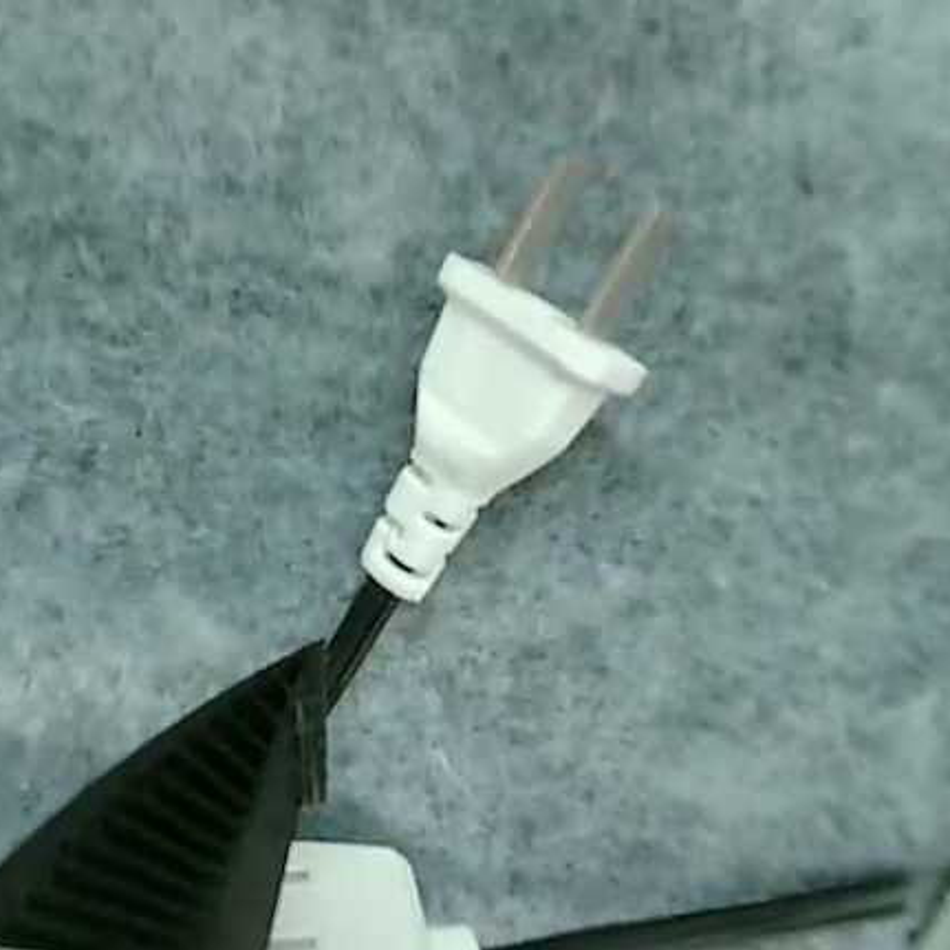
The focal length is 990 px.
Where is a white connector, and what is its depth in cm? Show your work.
Pixel: (516, 375)
Edges: (441, 318), (566, 446)
Span in the image = √((566 − 441)² + (446 − 318)²) = 179 px
Physical span ≈ 2.0 cm
Depth = focal length × physical span / span in the image = 990 × 2.0 / 179 = 11.1 cm
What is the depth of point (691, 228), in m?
0.12
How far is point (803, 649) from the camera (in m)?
0.13
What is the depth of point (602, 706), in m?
0.13
